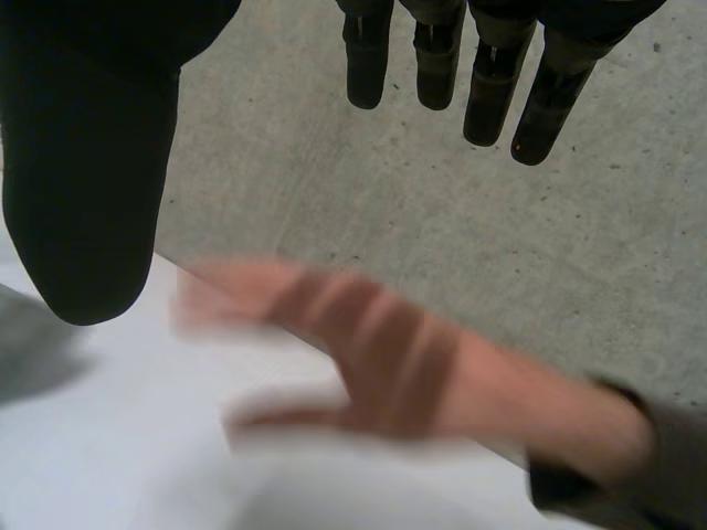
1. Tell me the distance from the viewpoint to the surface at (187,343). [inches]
22.4in.
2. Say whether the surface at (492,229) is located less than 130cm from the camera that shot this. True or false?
True.
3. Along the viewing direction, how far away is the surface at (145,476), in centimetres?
35.9cm.
